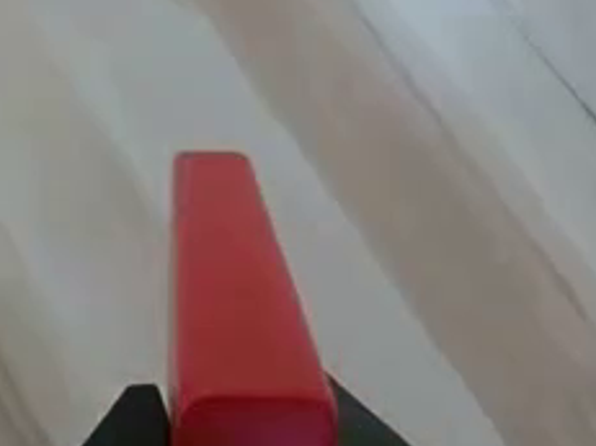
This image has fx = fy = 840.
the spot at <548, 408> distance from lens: 237 mm
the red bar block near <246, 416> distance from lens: 75 mm
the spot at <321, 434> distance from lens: 76 mm
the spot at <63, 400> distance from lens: 243 mm
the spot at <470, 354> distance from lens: 238 mm
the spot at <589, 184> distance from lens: 239 mm
